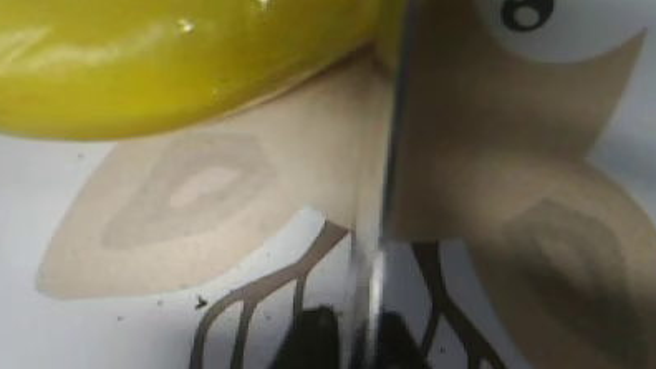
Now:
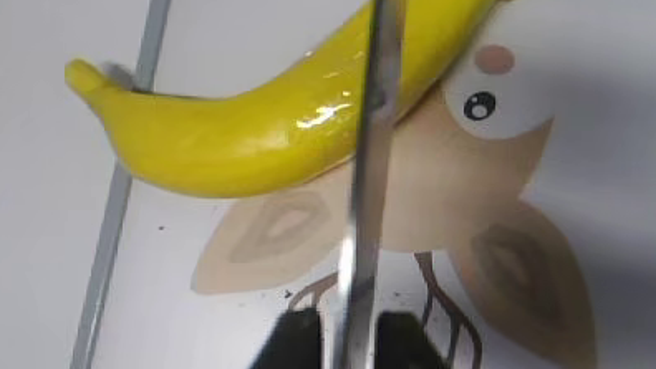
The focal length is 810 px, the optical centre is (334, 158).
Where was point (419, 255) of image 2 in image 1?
[419, 247]
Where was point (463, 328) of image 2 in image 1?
[485, 365]
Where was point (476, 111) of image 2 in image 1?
[521, 17]
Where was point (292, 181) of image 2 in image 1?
[216, 118]
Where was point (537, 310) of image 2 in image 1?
[604, 339]
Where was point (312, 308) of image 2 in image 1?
[240, 327]
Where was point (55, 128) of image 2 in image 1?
out of view
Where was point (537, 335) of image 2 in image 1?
out of view
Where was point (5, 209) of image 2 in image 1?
out of view
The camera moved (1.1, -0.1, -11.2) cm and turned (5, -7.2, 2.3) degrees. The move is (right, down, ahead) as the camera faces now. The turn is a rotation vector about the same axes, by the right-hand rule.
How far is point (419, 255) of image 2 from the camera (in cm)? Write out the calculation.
In image 1: (419, 247)
Lens distortion: small
With the camera's turn undone = (419, 247) rotated by (-5, 7.2, -2.3) degrees = (531, 317)
Disparity in x = 531 - 419 = 112 px
Pixels from centre = 531 - 334 = 197 px
Depth = (focal length · move right - pixels from centre · move ahead) / disparity = (810 · 1.1 - 197 · (-11.2)) / 112 = (891 - (-2206.4)) / 112 = 3097.4 / 112 = 27.7 cm
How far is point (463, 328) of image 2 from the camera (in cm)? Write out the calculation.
In image 1: (485, 365)
Lens distortion: small
With the camera's turn undone = (485, 365) rotated by (-5, 7.2, -2.3) degrees = (609, 442)
Disparity in x = 609 - 463 = 146 px
Pixels from centre = 609 - 334 = 275 px
Depth = (focal length · move right - pixels from centre · move ahead) / disparity = (810 · 1.1 - 275 · (-11.2)) / 146 = (891 - (-3080)) / 146 = 3971 / 146 = 27.2 cm
